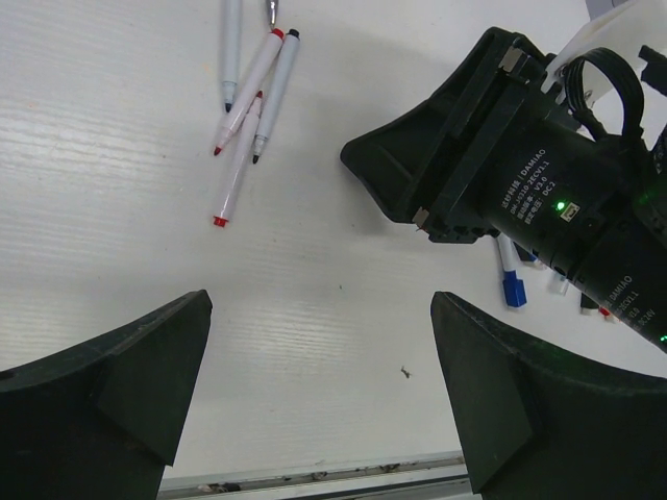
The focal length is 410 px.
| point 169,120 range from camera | 24 centimeters. |
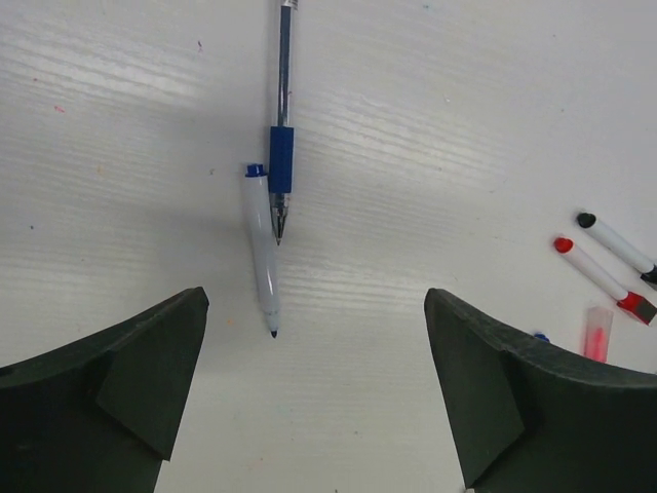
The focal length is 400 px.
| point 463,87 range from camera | 20 centimeters. |
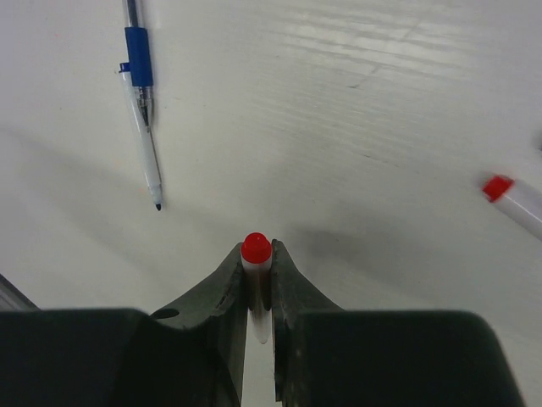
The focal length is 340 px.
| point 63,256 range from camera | 34 centimeters. |
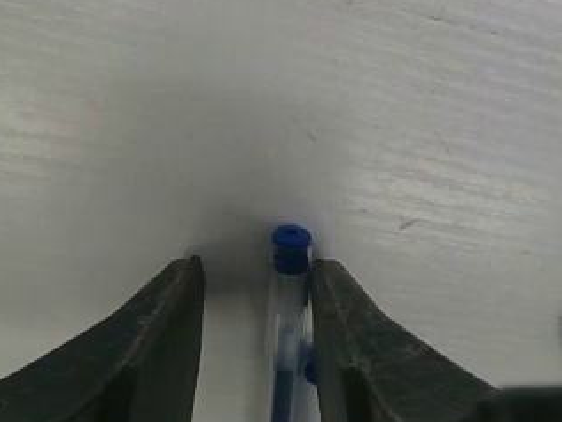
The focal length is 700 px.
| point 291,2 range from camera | 13 centimeters. |
